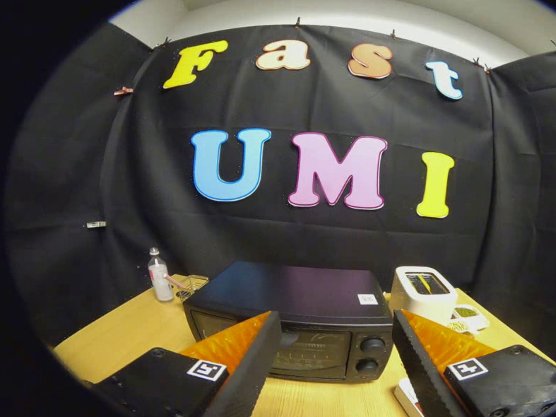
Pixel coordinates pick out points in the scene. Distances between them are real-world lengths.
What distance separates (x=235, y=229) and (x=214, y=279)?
46.0 cm

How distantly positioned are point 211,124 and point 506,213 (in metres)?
1.367

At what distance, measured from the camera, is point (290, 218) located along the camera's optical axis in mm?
850

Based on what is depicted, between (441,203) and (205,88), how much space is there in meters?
1.159

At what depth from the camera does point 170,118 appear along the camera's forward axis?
2.882ft

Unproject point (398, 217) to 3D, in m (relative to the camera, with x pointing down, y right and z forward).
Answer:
(0.036, 0.455, 0.798)

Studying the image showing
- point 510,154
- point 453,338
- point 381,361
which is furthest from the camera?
point 510,154

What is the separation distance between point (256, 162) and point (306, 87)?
403 millimetres

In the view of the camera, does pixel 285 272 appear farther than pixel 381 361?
Yes

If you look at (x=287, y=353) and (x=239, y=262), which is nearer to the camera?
(x=287, y=353)

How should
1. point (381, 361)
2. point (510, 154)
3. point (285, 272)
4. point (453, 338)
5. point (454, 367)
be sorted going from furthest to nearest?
point (510, 154)
point (285, 272)
point (381, 361)
point (453, 338)
point (454, 367)

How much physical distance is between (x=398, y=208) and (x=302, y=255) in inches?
16.58

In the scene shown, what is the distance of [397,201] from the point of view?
79.6cm

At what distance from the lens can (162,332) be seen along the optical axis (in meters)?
0.463

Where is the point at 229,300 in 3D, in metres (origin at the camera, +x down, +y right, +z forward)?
(0.165, -0.085, 0.340)

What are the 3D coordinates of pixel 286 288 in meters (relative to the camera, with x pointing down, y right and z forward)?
(0.162, 0.010, 0.393)

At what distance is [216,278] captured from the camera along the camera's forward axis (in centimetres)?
43.0

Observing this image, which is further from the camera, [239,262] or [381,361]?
[239,262]

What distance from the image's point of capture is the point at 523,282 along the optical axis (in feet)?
1.735

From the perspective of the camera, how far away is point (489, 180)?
2.384 ft

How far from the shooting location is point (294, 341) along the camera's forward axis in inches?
10.76

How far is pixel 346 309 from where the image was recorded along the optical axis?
0.308 m

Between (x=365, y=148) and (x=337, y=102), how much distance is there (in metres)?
0.238
